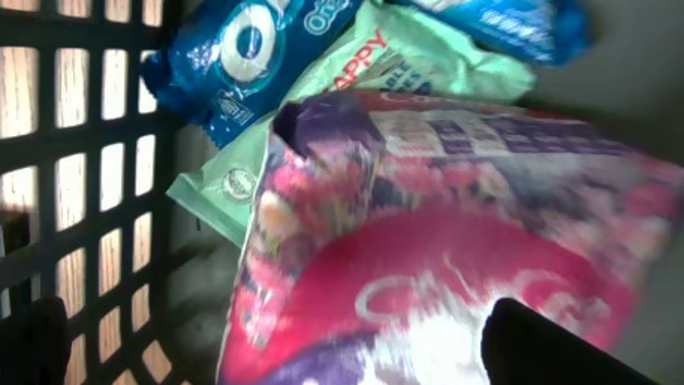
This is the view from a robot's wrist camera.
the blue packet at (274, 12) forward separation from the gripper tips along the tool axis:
10.8 centimetres
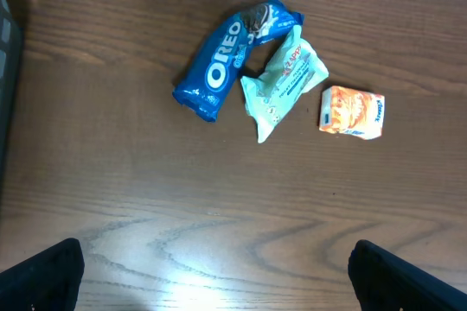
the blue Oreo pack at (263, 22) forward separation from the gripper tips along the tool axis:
28.1 centimetres
